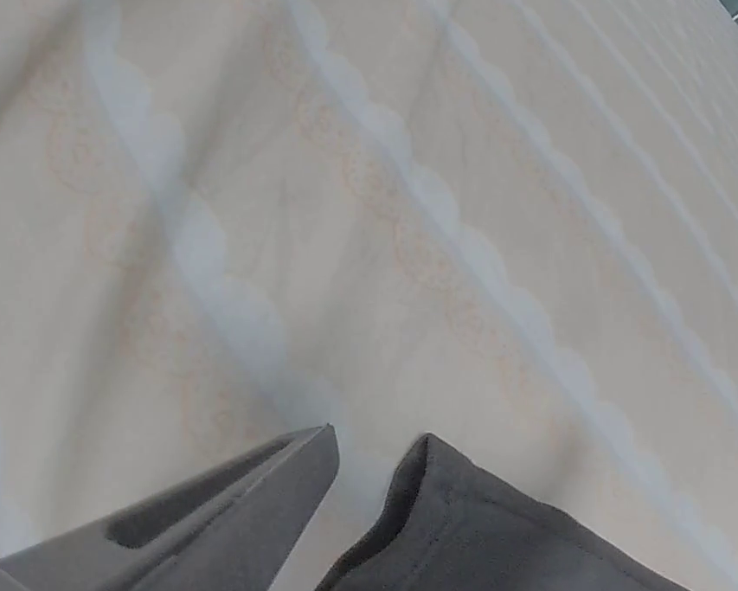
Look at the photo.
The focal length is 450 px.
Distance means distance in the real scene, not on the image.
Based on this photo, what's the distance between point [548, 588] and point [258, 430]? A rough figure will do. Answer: Roughly 9 centimeters in a straight line.
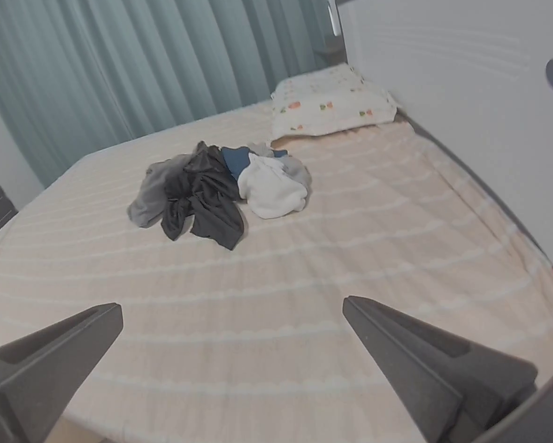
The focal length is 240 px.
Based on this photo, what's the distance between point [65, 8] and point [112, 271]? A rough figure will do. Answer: Roughly 209 centimeters in a straight line.
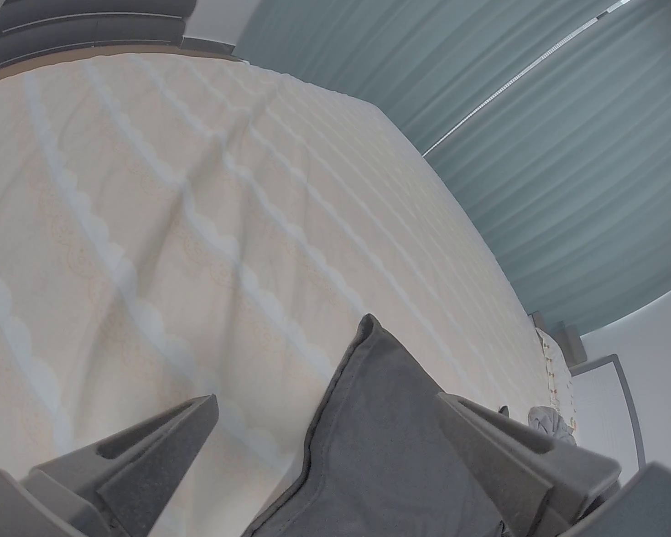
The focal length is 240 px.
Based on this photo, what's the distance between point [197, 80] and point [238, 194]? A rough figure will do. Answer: Roughly 23 centimeters in a straight line.
